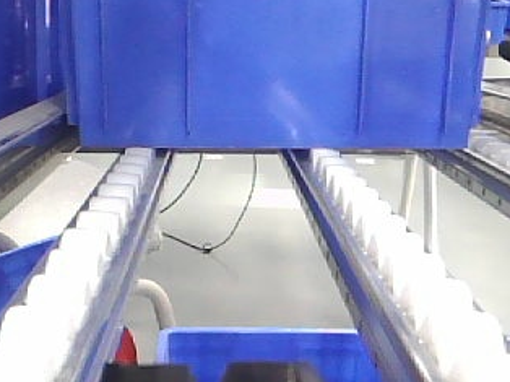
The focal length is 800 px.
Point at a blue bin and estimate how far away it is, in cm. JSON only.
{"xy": [216, 31], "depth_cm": 62.3}
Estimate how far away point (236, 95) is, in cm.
63.9
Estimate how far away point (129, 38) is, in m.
0.63
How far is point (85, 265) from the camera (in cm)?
37.1
